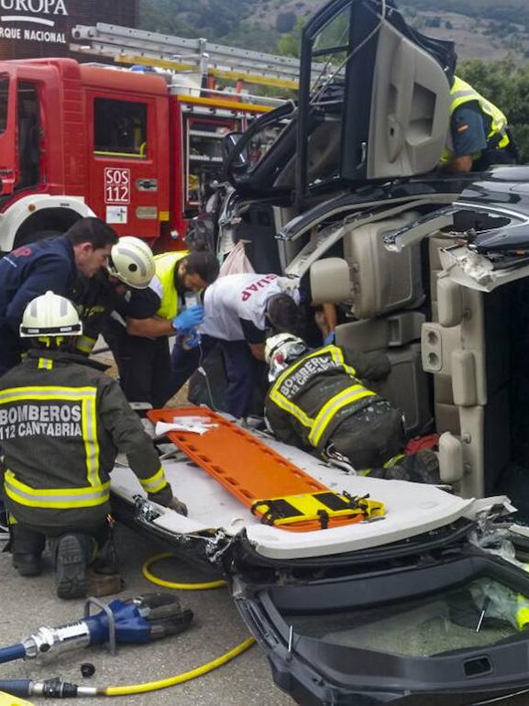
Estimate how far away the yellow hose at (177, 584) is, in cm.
400.0
